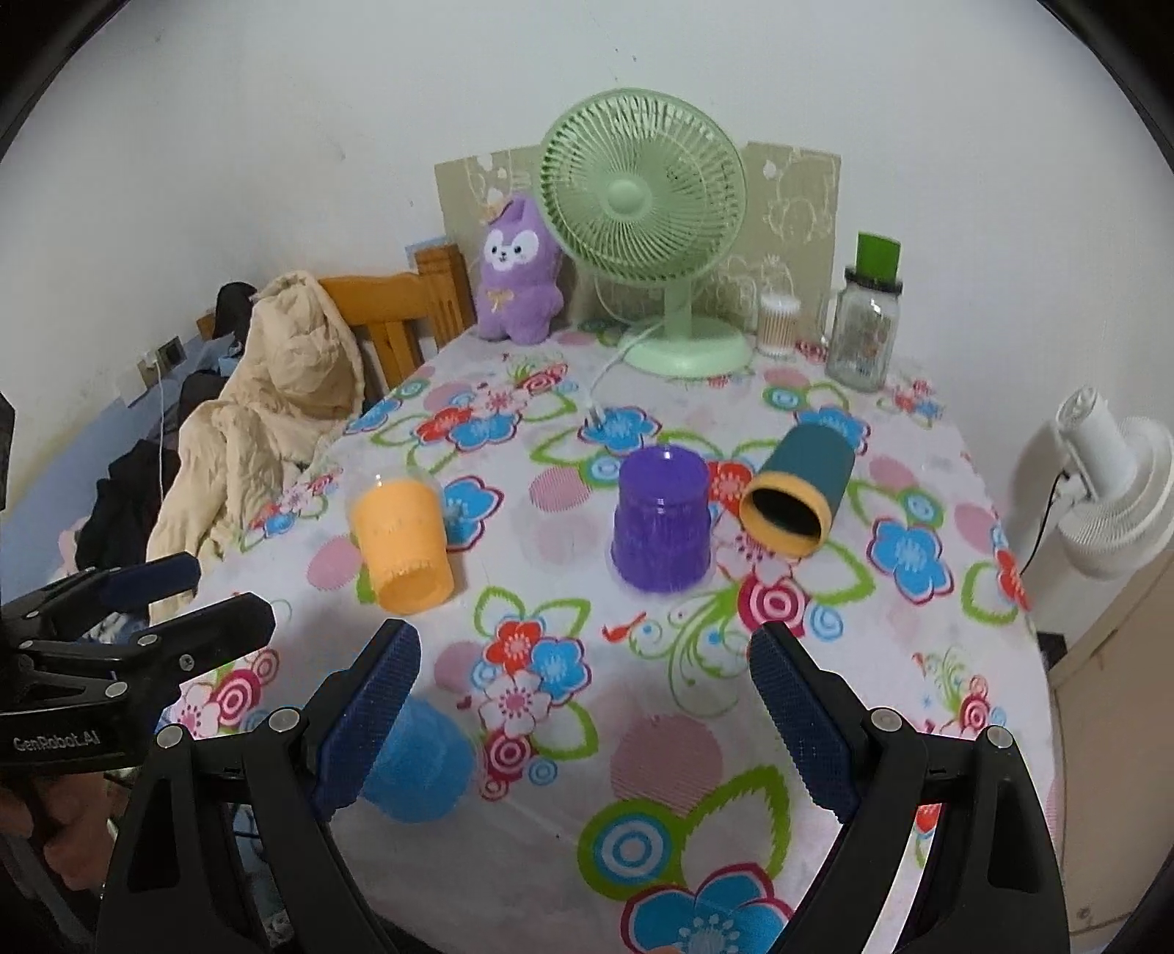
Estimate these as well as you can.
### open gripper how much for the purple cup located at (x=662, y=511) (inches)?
~2.2 in

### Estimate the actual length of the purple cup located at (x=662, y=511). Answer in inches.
~3.6 in

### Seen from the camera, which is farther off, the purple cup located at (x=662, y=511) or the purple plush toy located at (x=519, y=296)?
the purple plush toy

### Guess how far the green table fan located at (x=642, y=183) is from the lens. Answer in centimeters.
~33.1 cm

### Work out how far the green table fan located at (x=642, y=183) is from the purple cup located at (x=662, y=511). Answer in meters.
~0.305 m

